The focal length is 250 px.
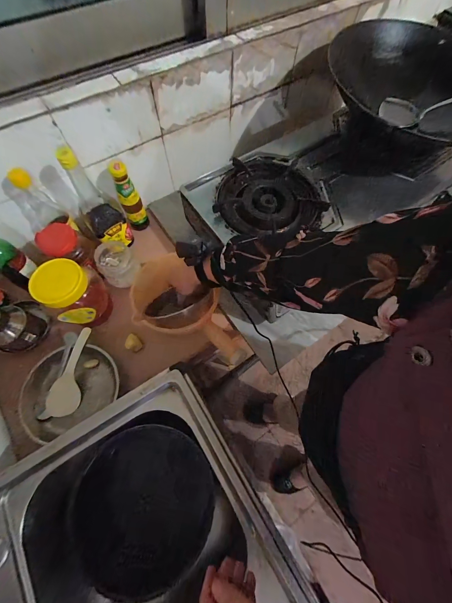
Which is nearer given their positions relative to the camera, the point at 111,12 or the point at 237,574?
the point at 237,574

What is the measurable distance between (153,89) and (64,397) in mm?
650

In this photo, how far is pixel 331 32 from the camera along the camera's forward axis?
611mm

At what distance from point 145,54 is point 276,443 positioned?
129.5cm

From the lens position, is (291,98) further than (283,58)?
Yes

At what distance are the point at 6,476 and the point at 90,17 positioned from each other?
2.714 feet

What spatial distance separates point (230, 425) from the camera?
106.8 cm

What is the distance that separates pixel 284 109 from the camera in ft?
2.409

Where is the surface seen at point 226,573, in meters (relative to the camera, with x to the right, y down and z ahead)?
(0.001, 0.300, 0.276)

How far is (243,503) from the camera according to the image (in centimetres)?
37.9

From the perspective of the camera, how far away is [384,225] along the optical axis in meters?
0.216

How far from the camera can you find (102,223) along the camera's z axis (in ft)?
1.911

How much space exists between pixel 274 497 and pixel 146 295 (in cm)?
93.8

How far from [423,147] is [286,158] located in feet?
1.048

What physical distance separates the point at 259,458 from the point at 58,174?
3.748 ft

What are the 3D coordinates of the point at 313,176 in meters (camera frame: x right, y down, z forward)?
(0.205, -0.292, 0.582)

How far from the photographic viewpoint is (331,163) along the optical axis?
2.084 feet

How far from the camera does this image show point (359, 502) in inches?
10.42

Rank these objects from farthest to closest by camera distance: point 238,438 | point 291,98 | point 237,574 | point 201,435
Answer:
point 238,438 → point 291,98 → point 201,435 → point 237,574

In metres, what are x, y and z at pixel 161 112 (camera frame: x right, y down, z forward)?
(-0.142, -0.417, 0.549)

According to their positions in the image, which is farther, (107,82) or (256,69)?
(256,69)

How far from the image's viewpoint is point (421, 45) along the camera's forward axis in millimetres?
591

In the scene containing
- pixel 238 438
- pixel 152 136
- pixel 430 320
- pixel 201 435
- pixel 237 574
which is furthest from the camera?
pixel 238 438
